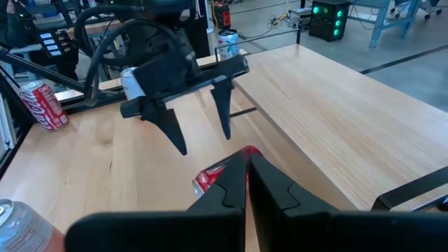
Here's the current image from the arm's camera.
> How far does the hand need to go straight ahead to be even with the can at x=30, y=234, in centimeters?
11.4
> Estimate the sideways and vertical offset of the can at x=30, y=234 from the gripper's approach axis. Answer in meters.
left: 0.245, down: 0.165
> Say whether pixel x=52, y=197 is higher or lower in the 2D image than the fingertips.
lower
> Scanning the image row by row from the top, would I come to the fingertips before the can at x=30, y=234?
yes
